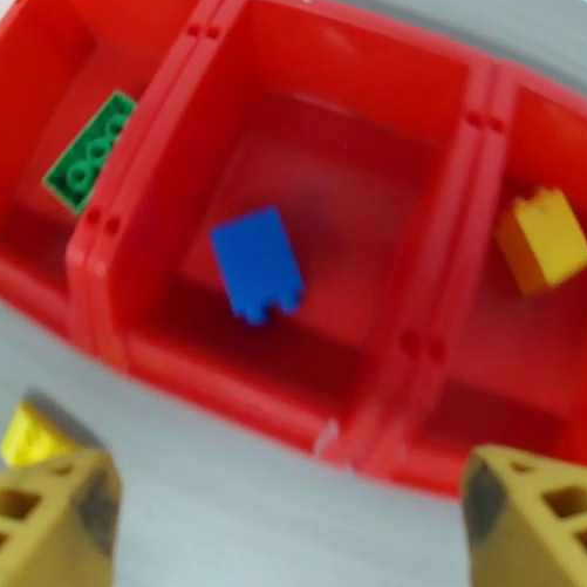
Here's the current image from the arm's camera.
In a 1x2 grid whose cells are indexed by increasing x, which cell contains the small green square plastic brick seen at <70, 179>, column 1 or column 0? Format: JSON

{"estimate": "column 0"}

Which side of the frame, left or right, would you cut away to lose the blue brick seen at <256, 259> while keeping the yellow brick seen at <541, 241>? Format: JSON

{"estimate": "left"}

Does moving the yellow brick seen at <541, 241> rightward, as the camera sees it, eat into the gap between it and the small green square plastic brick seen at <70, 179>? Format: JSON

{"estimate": "no"}

